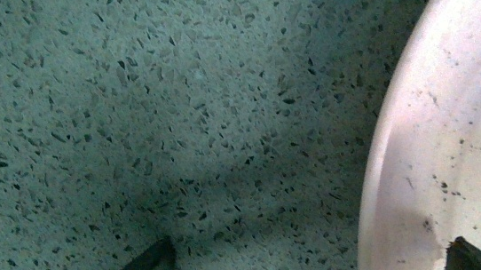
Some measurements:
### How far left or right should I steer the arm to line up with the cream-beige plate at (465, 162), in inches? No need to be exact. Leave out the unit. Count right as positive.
2

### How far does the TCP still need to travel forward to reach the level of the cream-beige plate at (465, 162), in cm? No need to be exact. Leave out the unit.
2

